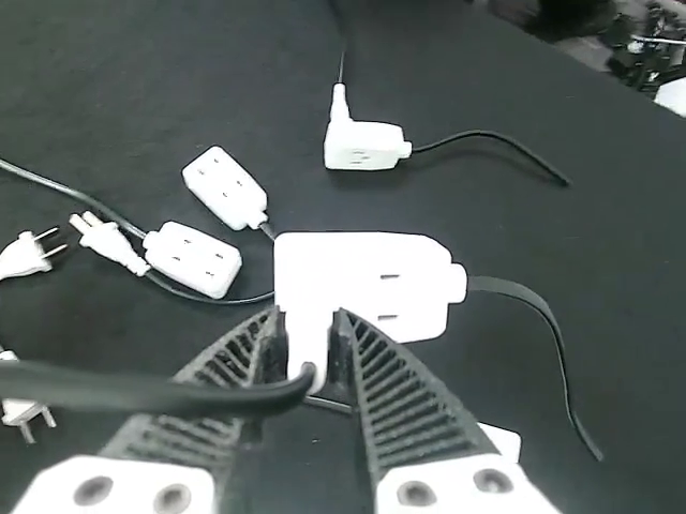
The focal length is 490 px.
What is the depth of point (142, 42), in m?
0.342
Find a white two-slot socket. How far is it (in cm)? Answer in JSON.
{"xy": [189, 256], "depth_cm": 27.8}
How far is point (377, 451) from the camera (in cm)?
8.3
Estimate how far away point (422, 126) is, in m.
0.344
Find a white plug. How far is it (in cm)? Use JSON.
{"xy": [356, 145], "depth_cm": 31.2}
